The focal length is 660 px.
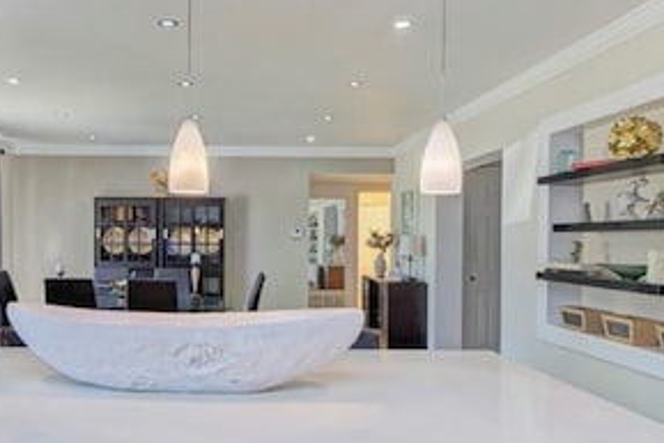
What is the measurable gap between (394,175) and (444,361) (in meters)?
5.95

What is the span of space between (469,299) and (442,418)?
491cm

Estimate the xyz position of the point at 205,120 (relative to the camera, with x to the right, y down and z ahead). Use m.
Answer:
(-1.19, -0.92, 6.00)

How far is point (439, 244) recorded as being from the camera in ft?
21.2

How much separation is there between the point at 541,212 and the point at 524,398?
2.57m

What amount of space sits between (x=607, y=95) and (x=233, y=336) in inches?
109

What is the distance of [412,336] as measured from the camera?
6958 millimetres

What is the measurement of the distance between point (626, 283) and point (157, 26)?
2.57 meters

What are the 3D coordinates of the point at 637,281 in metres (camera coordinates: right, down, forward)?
(1.37, 0.29, 3.33)

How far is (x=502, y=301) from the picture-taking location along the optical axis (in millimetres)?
4944

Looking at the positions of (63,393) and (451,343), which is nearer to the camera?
(63,393)

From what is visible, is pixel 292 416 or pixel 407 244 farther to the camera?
pixel 407 244

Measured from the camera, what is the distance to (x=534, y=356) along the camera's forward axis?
4.40 meters

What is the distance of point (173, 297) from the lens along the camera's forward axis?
457 cm

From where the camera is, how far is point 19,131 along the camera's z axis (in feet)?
21.4

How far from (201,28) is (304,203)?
4806mm

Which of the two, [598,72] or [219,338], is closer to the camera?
[219,338]

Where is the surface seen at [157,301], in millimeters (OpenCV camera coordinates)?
(-1256, 577, 4536)

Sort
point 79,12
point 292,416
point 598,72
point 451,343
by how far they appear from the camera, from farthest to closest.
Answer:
1. point 451,343
2. point 598,72
3. point 79,12
4. point 292,416

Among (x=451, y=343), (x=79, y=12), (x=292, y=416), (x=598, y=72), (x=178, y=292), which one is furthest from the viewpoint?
(x=451, y=343)

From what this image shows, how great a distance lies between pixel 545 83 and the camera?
4.37 metres

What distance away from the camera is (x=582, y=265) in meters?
4.00

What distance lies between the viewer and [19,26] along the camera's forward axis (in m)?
3.22
